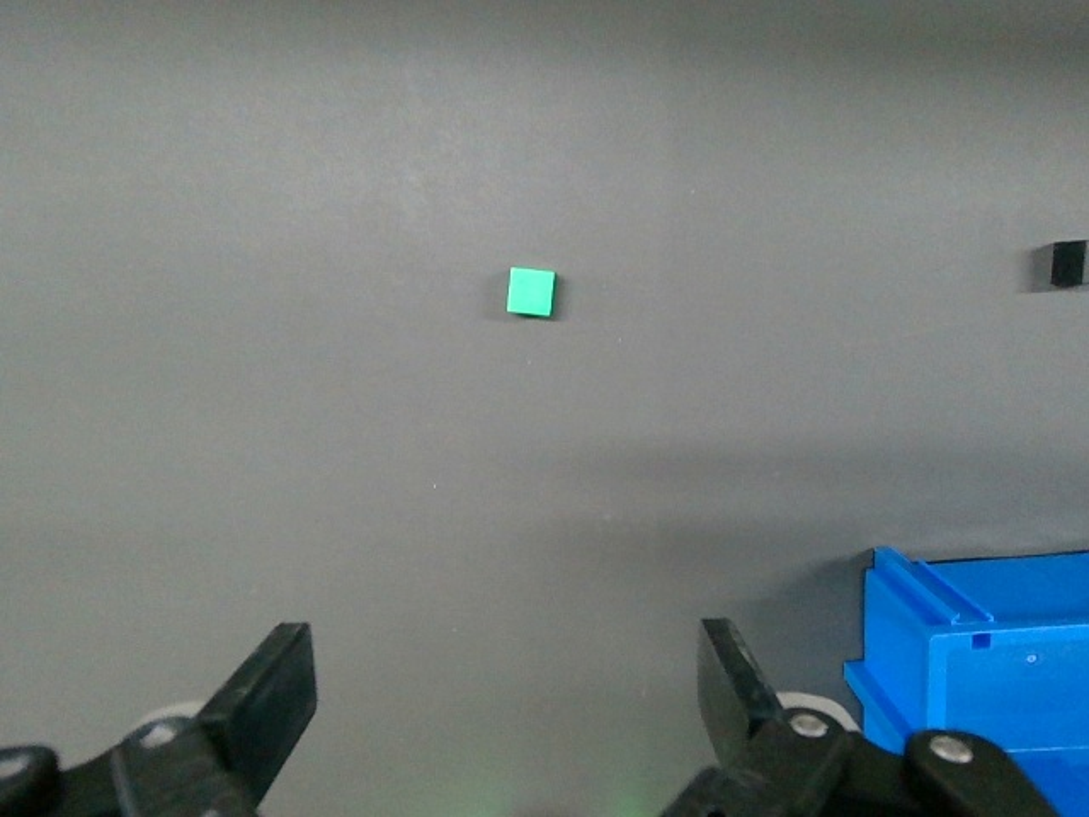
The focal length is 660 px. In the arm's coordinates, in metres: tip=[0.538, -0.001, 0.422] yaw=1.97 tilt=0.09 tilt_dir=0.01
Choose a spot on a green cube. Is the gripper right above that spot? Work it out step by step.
Green cube: at (531, 290)
Going straight down, the gripper lands at: (555, 401)
Error right in the image ≈ -0.017 m
Error up in the image ≈ 0.097 m
Image right, in the arm's axes = (cos(yaw), sin(yaw)) = (cos(1.97), sin(1.97)) = (-0.389, 0.921)
Image up, in the arm's axes = (-sin(yaw), cos(yaw)) = (-0.921, -0.389)
Move = error right × image right + error up × image up = -0.017 × (-0.389, 0.921) + 0.097 × (-0.921, -0.389) = (-0.083, -0.053) m
Goal = tip + move = (0.538, -0.001) + (-0.083, -0.053) = (0.455, -0.054) m
Length of the move = √((-0.083)² + (-0.053)²) = 0.098 m
Lined up (within 0.02 m)? 0.098 ≥ 0.02, so no
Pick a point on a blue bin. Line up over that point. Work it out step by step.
Blue bin: at (977, 645)
Going straight down, the gripper lands at: (555, 401)
Error right in the image ≈ 0.299 m
Error up in the image ≈ -0.156 m
Image right, in the arm's axes = (cos(yaw), sin(yaw)) = (cos(1.97), sin(1.97)) = (-0.389, 0.921)
Image up, in the arm's axes = (-sin(yaw), cos(yaw)) = (-0.921, -0.389)
Move = error right × image right + error up × image up = 0.299 × (-0.389, 0.921) + (-0.156) × (-0.921, -0.389) = (0.027, 0.336) m
Goal = tip + move = (0.538, -0.001) + (0.027, 0.336) = (0.565, 0.335) m
Length of the move = √(0.027² + 0.336²) = 0.337 m
Lined up before moving (within 0.02 m)? 0.337 ≥ 0.02, so no
